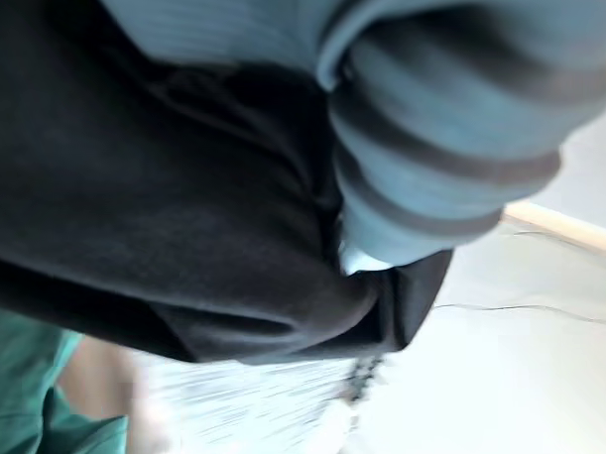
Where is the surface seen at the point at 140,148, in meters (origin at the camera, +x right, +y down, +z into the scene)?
(-0.047, -0.023, 0.090)

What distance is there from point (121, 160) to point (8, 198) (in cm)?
3.0

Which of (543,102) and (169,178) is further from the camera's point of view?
(169,178)

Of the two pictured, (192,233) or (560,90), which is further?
(192,233)

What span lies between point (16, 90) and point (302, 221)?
8.5cm

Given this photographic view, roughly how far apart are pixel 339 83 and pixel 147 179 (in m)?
0.061

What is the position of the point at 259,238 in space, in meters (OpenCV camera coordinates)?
(-0.014, 0.004, 0.095)

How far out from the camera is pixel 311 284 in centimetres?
10.2

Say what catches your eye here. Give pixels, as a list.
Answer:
- black cloth (140, 214)

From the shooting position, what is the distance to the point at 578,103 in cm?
6.1

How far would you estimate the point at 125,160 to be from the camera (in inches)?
3.49

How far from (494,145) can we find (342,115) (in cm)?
3.6

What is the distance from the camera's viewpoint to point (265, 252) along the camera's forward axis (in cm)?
9.6

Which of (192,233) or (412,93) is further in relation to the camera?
(192,233)

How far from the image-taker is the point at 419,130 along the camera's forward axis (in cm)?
6.9

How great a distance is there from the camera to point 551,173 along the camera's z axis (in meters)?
0.077

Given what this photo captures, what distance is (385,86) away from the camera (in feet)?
0.216

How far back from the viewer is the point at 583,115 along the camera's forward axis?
64 mm
